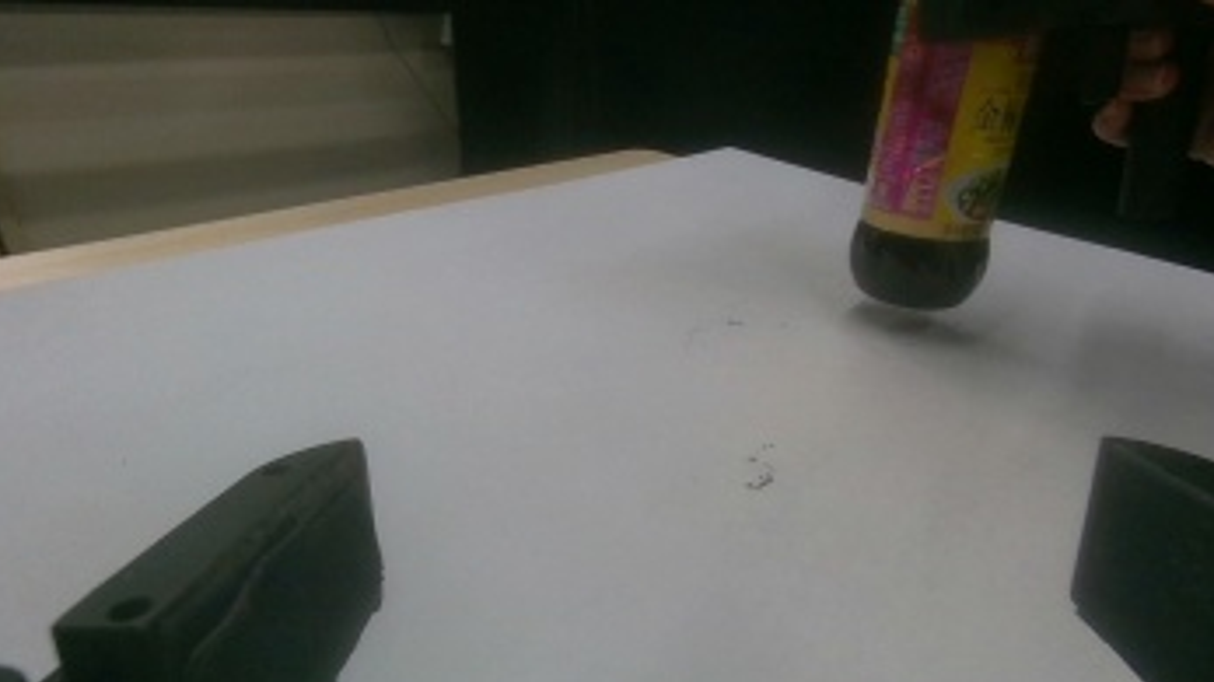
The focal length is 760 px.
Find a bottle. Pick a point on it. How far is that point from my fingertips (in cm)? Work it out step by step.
Where the fingertips would meet: pixel (715, 470), depth ≈ 11.4 cm
Bottle: pixel (956, 78), depth ≈ 31.5 cm
Forward = object depth − fingertip depth = 31.5 − 11.4 = 20.1 cm
Right of the fingertips ≈ 11.8 cm
Down from the fingertips ≈ -15.0 cm
Total distance = √(forward² + right² + down²) = √(20.1² + 11.8² + (-15.0)²) = 27.7 cm
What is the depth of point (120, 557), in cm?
20.7
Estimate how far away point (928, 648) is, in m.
0.207
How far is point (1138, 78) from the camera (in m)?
0.313
